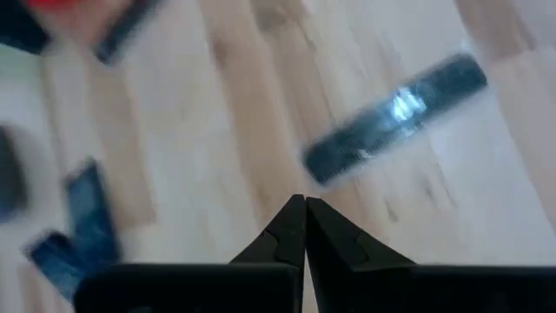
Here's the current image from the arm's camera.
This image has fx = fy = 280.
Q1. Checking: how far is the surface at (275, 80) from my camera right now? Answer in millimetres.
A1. 221mm

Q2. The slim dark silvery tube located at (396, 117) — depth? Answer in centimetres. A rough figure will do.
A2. 19cm

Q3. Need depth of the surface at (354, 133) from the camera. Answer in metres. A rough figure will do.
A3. 0.20m

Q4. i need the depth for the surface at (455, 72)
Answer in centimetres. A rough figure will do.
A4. 18cm

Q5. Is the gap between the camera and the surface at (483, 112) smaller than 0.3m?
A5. yes

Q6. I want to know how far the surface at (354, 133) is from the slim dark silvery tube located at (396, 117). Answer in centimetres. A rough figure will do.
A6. 3cm

